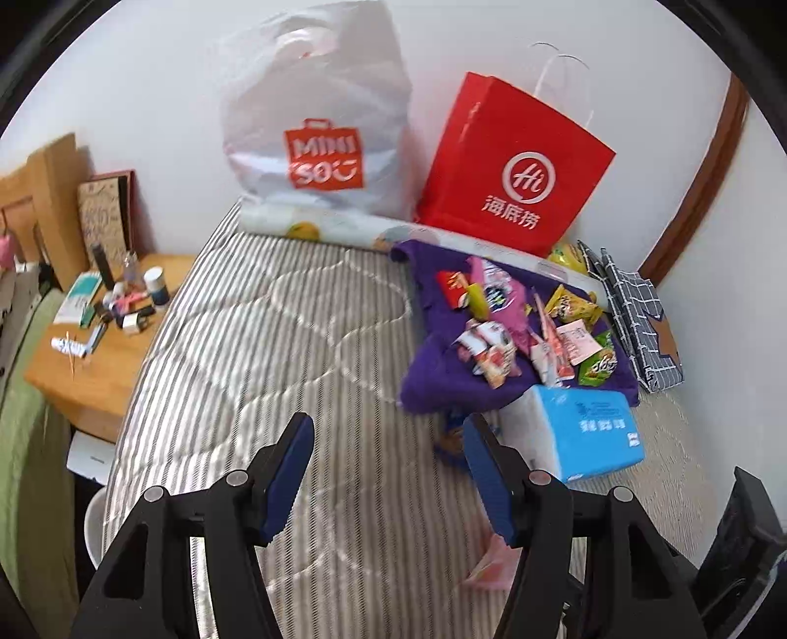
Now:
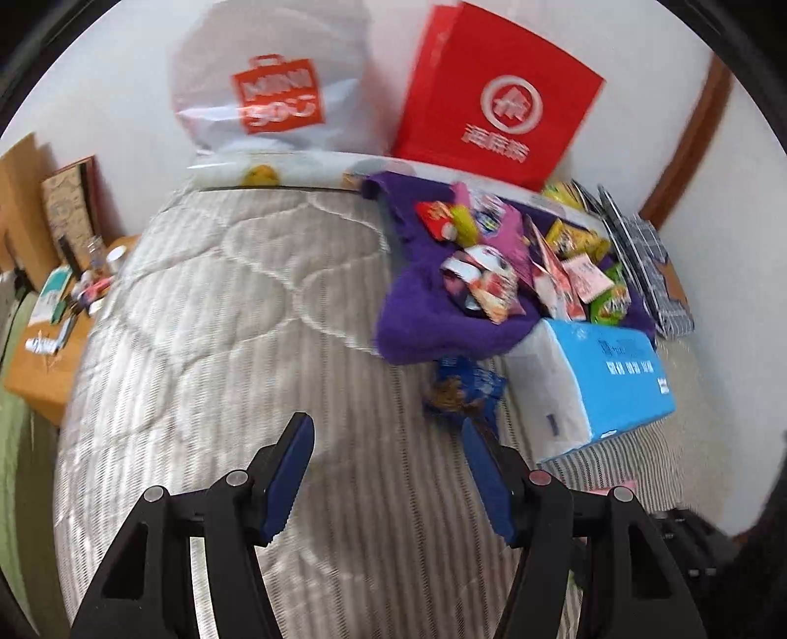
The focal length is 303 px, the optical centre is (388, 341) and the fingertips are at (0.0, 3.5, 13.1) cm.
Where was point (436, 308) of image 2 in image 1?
[449, 369]
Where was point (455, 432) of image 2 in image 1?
[457, 470]
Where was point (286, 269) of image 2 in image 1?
[327, 325]
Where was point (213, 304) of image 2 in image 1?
[265, 351]
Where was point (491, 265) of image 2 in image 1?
[495, 341]
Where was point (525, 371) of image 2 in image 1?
[514, 425]
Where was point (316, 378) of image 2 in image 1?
[352, 421]
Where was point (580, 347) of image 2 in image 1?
[559, 409]
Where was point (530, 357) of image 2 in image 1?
[520, 415]
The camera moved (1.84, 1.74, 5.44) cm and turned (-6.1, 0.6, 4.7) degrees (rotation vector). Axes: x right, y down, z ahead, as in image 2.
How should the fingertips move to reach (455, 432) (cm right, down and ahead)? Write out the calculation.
Match in image 1: (457, 470)
Lens distortion: small
With the camera's turn undone = (457, 470) rotated by (6.1, -0.6, -4.7) degrees = (460, 428)
Shift in x = 460 - 455 = 5 px, too small to triangulate
Depth by eye ≈ 18.2 cm
Right of the camera ≈ 4.3 cm
Down from the camera ≈ 5.8 cm
From the fingertips = (right, down, depth) - fingertips = (4.3, 5.8, 18.2) - (0.0, 3.5, 13.1) = (4.3, 2.3, 5.1) cm
Would closing now pinch that exact spot? no
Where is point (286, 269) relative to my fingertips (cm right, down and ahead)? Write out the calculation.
Match in image 1: (327, 325)
Lens distortion: too large to triangulate
Depth by eye ≈ 22.8 cm
Right of the camera ≈ -8.2 cm
Down from the camera ≈ -5.8 cm
From the fingertips = (right, down, depth) - fingertips = (-8.2, -5.8, 22.8) - (0.0, 3.5, 13.1) = (-8.2, -9.3, 9.7) cm
Would closing now pinch that exact spot? no
